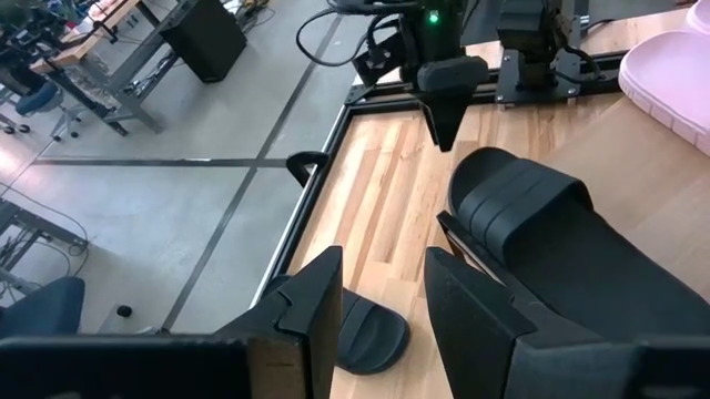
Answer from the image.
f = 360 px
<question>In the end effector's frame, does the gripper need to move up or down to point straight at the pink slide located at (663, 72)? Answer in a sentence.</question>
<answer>In the end effector's frame, pointing straight at the pink slide located at (663, 72) requires the gripper to move up.</answer>
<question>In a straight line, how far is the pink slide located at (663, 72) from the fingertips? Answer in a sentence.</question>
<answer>Measured at the fingertips, my distance to the pink slide located at (663, 72) is 42 centimeters.</answer>
